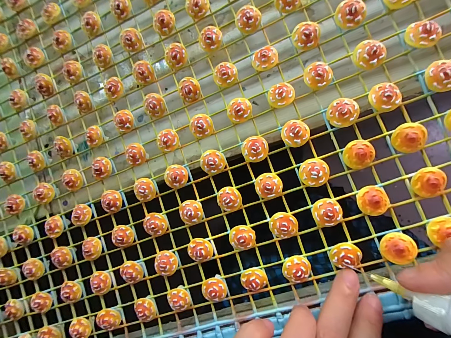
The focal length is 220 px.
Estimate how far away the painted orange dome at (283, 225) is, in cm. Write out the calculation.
Endpoints: (269, 225), (298, 225)
Actual size ≈ 2.2 cm
Size in the image = 298 − 269 = 29 px
Distance = focal length × actual size / size in the image = 220 × 2.2 / 29 = 16.7 cm
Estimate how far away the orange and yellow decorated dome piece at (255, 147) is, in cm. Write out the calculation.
Endpoints: (241, 149), (268, 149)
Actual size ≈ 2.1 cm
Size in the image = 268 − 241 = 27 px
Distance = focal length × actual size / size in the image = 220 × 2.1 / 27 = 17.1 cm
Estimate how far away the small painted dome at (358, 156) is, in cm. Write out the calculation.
Endpoints: (342, 154), (375, 154)
Actual size ≈ 2.3 cm
Size in the image = 375 − 342 = 33 px
Distance = focal length × actual size / size in the image = 220 × 2.3 / 33 = 15.3 cm
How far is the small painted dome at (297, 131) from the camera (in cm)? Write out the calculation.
Endpoints: (280, 133), (310, 133)
Actual size ≈ 2.2 cm
Size in the image = 310 − 280 = 30 px
Distance = focal length × actual size / size in the image = 220 × 2.2 / 30 = 16.1 cm
